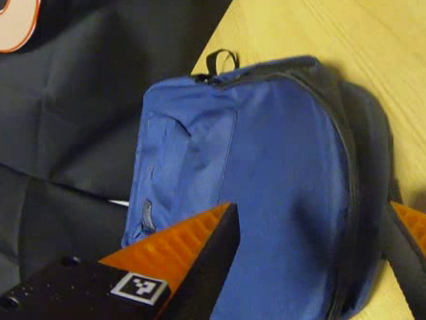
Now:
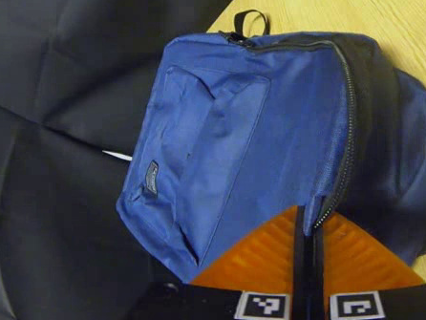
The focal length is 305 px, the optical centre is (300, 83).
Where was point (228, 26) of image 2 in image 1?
[202, 69]
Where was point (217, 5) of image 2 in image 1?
[193, 51]
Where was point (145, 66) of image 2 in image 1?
[134, 116]
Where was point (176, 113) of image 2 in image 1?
[160, 154]
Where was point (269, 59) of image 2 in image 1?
[233, 93]
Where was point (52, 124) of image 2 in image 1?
[57, 179]
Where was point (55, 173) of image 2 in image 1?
[67, 225]
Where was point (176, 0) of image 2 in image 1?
[153, 49]
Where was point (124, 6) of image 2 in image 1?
[106, 60]
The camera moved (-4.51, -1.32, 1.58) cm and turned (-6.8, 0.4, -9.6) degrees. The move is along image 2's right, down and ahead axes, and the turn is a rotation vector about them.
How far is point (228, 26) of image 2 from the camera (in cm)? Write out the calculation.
Same point in image 1: (202, 69)
Lens distortion: too large to triangulate
Estimated depth ~ 60.2 cm
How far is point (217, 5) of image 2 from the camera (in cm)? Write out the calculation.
Same point in image 1: (193, 51)
Lens distortion: too large to triangulate
Estimated depth ~ 63.5 cm
